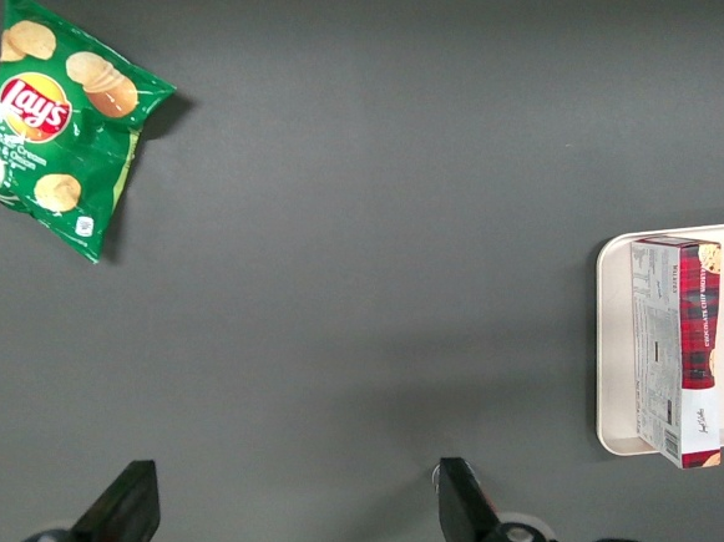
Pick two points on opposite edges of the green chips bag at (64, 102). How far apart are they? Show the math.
Real size: about 18.5 cm
Edge pixels: (16, 210), (93, 39)
Size in pixels = sqrt((93 - 16)^2 + (210 - 39)^2) = 188 px
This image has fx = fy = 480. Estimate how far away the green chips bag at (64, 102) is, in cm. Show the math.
Depth = focal length * real size / size in pixels = 480 * 18.5 / 188 = 47.2 cm
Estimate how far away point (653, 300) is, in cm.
52.3
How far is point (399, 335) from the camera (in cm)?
56.5
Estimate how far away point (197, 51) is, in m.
0.512
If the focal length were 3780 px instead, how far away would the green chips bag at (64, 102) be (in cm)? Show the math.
Depth = focal length * real size / size in pixels = 3780 * 18.5 / 188 = 372.0 cm
